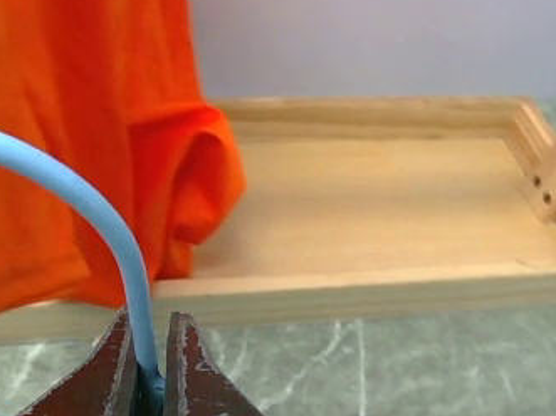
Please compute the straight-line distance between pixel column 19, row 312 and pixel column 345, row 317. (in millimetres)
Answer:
269 mm
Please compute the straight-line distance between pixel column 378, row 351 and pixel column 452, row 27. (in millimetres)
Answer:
391 mm
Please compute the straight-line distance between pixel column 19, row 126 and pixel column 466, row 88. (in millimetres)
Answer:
671 mm
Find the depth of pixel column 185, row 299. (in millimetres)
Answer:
495 mm
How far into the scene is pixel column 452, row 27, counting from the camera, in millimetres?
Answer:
760 mm
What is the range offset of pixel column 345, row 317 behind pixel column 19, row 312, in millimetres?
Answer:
109 mm
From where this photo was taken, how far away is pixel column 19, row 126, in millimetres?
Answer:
248 mm
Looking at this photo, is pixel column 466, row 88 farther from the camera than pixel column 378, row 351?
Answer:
Yes
